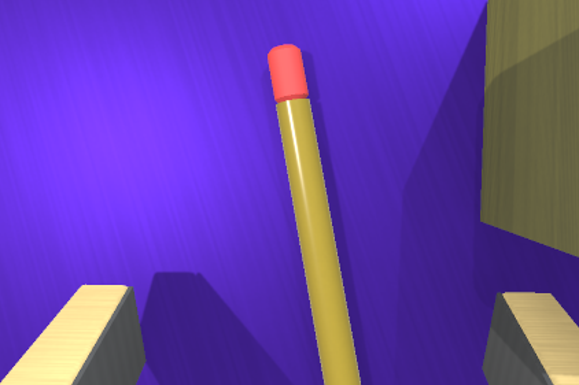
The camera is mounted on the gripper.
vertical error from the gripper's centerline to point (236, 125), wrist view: up by 0.029 m
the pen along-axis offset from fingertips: 0.011 m
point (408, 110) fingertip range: 0.047 m
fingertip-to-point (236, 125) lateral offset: left by 0.017 m
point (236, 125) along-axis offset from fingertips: 0.026 m
